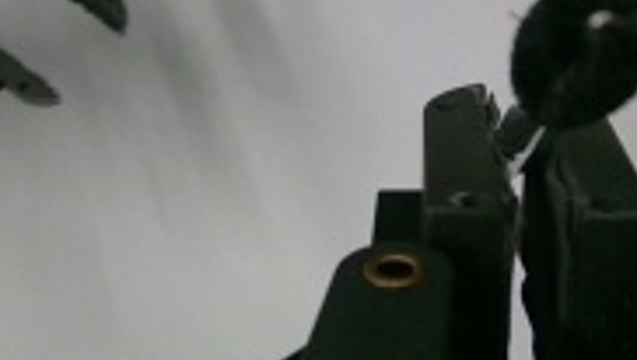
Operator: Work out which of the spot at (225,347) and the spot at (75,29) is closer to the camera. Tell me briefly.
Robot: the spot at (225,347)
Operator: i need the depth for the spot at (75,138)
Use inches. Tell me briefly.
Robot: About 16.1 inches.
Operator: Quick one: the spot at (582,173) or the spot at (117,326), which is farther out from the camera? Answer in a sentence.
Robot: It's the spot at (117,326).
Operator: How far is the spot at (474,61) from where the picture was taken? Use inches. Tell me briefly.
Robot: Looks like 13.7 inches.
Operator: Next, the distance between the spot at (117,326) and the spot at (75,29). Use inches. Answer in a sentence.
Robot: I'd say 7.1 inches.
Operator: How far off is the spot at (124,323) from whoever took this picture? Use inches. Tell me briefly.
Robot: Approximately 13.9 inches.
